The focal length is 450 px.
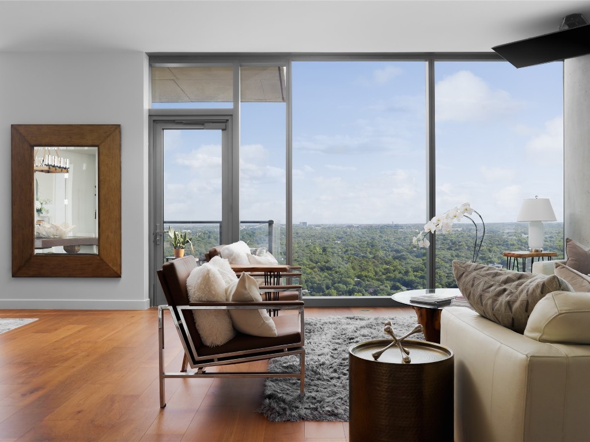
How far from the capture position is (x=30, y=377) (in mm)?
3058

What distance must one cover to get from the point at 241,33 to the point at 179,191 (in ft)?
6.66

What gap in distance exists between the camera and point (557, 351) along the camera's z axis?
1329 mm

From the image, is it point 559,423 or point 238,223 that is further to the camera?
point 238,223

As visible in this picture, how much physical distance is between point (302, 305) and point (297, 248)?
10.3 feet

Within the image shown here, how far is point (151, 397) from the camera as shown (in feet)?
8.85

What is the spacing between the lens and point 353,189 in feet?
18.2

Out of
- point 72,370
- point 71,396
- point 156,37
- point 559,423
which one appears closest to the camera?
point 559,423

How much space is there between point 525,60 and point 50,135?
17.0 ft

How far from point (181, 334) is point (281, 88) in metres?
3.88

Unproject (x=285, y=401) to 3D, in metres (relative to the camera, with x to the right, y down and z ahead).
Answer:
(-0.05, 1.02, 2.55)

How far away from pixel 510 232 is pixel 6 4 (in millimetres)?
5902

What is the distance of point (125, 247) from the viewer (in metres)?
5.48

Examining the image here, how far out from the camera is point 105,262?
545 centimetres

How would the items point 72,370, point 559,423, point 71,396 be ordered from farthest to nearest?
point 72,370 > point 71,396 > point 559,423

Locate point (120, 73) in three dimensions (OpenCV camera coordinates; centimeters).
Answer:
(-209, -177, 548)

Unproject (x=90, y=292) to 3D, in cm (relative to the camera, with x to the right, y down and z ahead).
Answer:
(-245, 86, 547)

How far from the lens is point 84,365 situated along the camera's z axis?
333cm

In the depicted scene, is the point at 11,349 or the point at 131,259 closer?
the point at 11,349

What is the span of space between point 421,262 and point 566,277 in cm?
383

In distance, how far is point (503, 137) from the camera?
545 centimetres

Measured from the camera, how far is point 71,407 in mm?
2558

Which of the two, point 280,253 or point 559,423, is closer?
point 559,423
